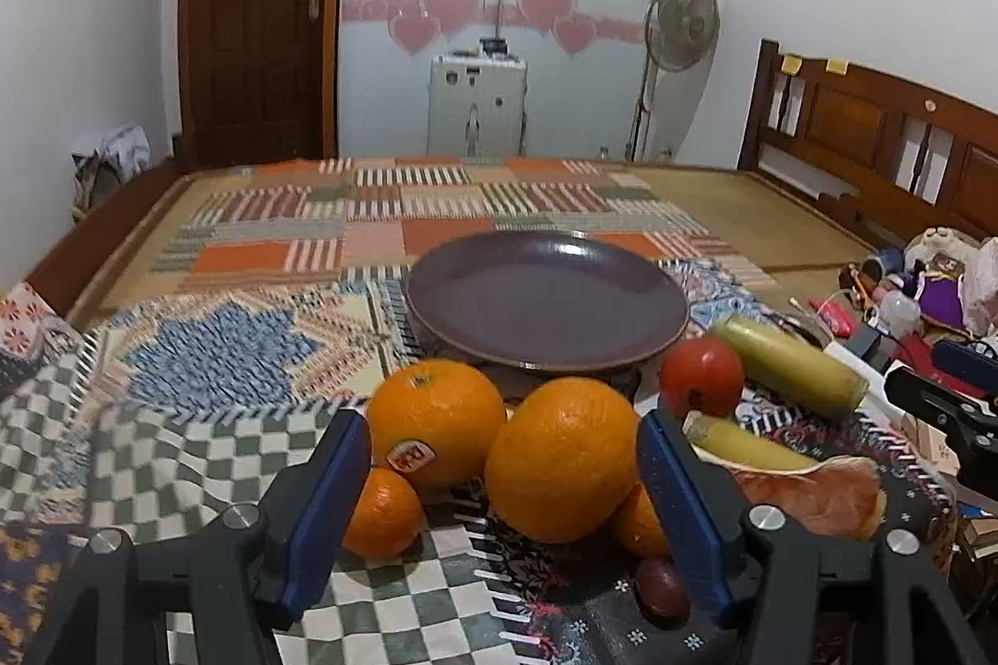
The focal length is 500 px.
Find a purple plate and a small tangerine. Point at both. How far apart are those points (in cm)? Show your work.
Purple plate: at (545, 295), depth ~ 35.8 cm
Small tangerine: at (383, 514), depth ~ 16.9 cm
Difference in the image plane ~ 10.9 cm
Depth difference = 35.8 - 16.9 = 18.9 cm
Straight-line distance = sqrt(difference in the image plane**2 + depth difference**2) = sqrt(10.9**2 + 18.9**2) = 21.8 cm
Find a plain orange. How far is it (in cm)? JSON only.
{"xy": [561, 457], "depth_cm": 16.1}
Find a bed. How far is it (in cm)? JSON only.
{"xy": [472, 206], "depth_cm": 106.5}
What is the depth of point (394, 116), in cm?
206.7
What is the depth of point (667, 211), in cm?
116.2
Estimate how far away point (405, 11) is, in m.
1.856
